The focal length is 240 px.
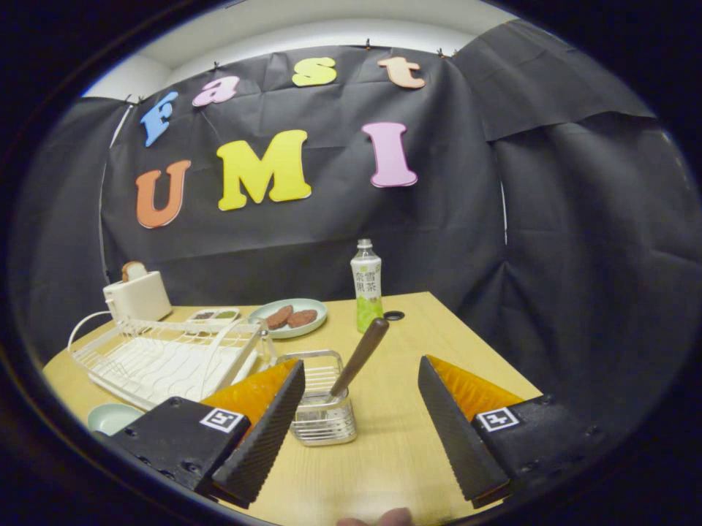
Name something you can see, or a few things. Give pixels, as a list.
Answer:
- basket (322,403)

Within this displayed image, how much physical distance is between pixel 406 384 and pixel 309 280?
0.560m

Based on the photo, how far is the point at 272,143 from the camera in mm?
715

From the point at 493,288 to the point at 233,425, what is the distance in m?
0.993

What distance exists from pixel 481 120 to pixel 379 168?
54.6 cm

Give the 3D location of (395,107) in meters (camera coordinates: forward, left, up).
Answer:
(0.721, -0.166, 0.716)

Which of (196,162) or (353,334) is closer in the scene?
(353,334)

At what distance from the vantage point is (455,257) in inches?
32.49

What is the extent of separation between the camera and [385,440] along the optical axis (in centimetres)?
18.9

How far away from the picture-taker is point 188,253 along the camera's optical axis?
0.731 meters

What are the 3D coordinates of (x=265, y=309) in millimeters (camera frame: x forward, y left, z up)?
(628, 243, -149)

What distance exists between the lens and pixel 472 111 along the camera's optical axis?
0.691 metres

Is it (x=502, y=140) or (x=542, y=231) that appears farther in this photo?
(x=502, y=140)

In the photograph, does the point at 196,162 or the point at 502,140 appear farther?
the point at 196,162

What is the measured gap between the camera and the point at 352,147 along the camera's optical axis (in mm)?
743

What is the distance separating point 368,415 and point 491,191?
91.6cm

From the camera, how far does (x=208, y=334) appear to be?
46.1 centimetres

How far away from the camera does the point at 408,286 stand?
0.831 metres
